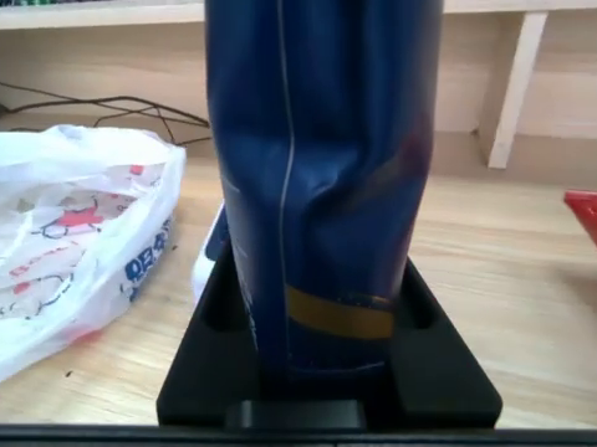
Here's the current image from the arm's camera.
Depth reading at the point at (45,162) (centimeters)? 43.2 centimeters.
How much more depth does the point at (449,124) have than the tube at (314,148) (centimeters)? 51.2 centimeters.
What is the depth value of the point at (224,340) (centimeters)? 7.8 centimeters.
